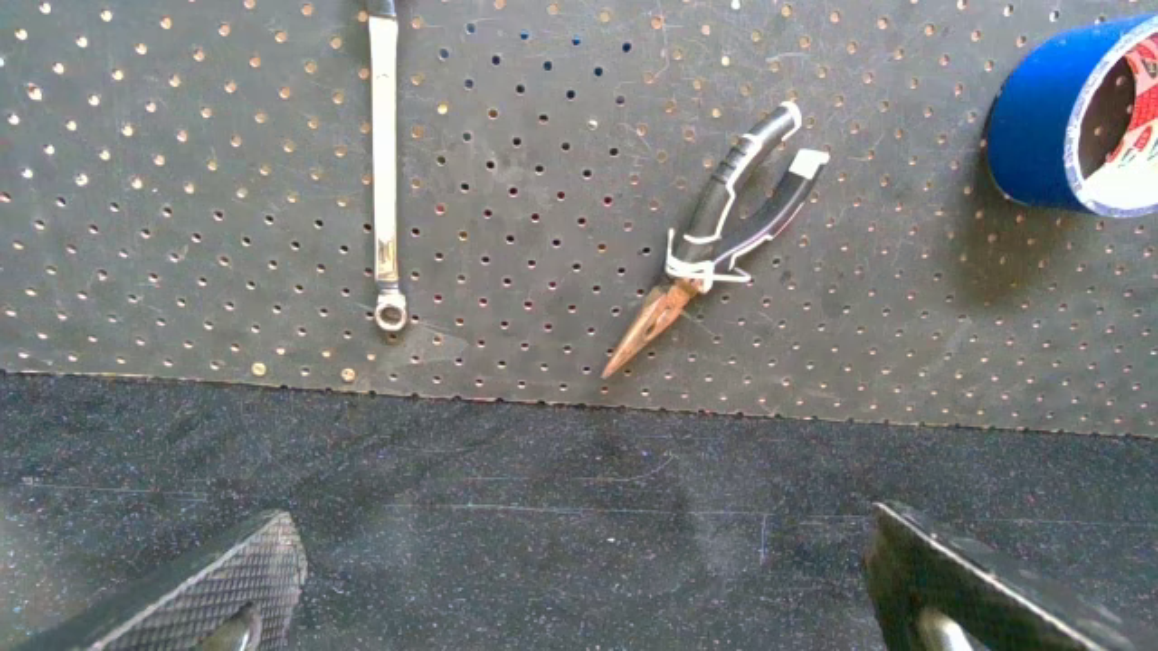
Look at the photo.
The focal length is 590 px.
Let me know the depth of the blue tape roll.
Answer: 0.29 meters
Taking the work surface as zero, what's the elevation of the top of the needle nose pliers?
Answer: 0.18 meters
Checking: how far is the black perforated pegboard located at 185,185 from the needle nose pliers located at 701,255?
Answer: 0.28 meters
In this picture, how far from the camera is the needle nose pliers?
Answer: 0.33 meters
